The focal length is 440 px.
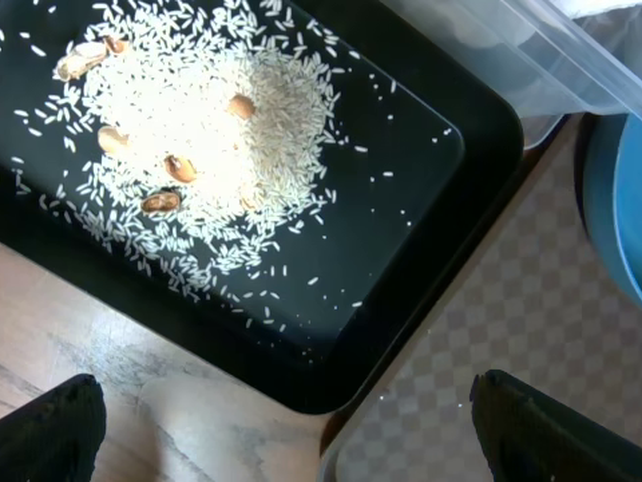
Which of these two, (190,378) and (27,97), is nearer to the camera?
(27,97)

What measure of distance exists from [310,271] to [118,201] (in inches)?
4.49

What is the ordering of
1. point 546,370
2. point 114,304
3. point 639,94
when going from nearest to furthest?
point 639,94, point 114,304, point 546,370

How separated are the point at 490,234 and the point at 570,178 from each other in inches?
2.30

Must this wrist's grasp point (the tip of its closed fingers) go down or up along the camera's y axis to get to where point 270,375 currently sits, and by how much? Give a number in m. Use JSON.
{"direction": "down", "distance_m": 0.040}

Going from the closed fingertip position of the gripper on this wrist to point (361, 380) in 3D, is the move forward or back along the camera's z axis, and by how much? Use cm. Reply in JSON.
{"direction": "forward", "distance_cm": 13.1}

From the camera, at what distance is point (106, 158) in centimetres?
22.4

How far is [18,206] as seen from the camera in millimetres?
218

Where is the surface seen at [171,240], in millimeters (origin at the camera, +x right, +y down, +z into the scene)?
(-84, 0, 237)

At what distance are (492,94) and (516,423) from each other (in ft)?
0.578

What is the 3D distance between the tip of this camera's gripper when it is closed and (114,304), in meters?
0.146

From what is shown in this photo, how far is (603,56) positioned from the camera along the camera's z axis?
0.504ft

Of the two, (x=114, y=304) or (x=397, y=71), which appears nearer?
(x=114, y=304)

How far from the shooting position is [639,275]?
0.940 ft

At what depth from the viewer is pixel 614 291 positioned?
28.9 cm

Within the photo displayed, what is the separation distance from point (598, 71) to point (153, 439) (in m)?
0.287

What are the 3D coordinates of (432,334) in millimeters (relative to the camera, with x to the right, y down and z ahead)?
(68, 57, 273)

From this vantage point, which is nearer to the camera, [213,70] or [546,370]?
[213,70]

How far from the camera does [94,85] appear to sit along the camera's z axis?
21.7 cm

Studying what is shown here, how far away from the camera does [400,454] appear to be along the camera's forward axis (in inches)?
11.20

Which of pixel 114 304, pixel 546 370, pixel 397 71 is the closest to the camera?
pixel 114 304

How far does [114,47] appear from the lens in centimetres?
21.5

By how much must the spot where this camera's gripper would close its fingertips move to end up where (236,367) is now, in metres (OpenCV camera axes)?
(-0.036, 0.032, 0.130)

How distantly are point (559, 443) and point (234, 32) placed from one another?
0.225 m

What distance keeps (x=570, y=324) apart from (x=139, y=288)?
0.265 m

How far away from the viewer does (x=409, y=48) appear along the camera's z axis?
0.215 metres

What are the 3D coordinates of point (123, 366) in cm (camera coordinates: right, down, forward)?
(-11.7, 7.4, 24.7)
